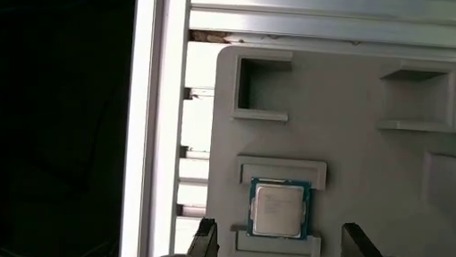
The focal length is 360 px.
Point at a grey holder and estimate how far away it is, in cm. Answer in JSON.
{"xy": [420, 91], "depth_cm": 23.2}
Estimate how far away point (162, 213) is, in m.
0.243
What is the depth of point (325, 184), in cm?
23.4
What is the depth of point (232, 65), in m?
0.234
